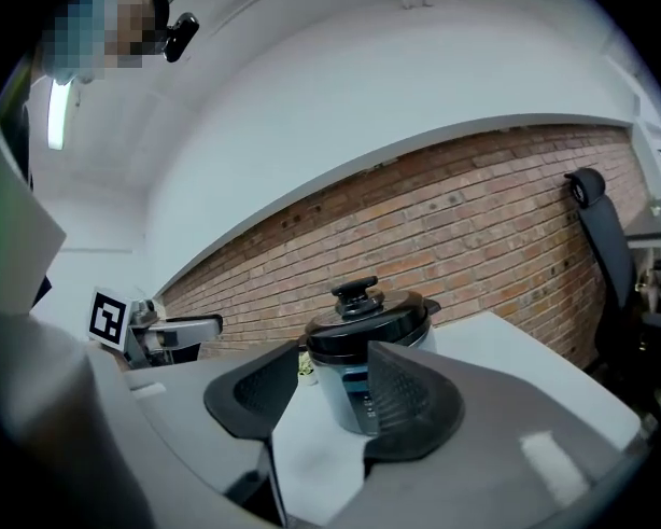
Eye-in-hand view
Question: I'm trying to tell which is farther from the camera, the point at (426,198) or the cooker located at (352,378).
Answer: The point at (426,198).

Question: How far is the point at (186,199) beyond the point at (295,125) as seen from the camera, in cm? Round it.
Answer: 35 cm.

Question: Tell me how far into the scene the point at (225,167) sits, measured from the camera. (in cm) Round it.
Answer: 76 cm.

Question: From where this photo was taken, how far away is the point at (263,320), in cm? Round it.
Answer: 85 cm.

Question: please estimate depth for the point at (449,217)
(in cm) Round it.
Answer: 52 cm.

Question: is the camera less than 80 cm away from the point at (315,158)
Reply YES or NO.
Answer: YES.

